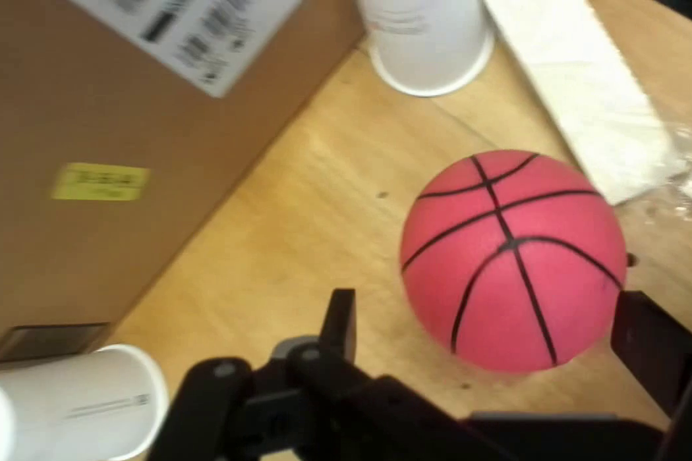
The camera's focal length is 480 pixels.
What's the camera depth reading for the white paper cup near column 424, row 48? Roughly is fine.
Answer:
about 31 centimetres
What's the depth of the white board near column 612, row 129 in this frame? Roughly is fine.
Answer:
about 31 centimetres
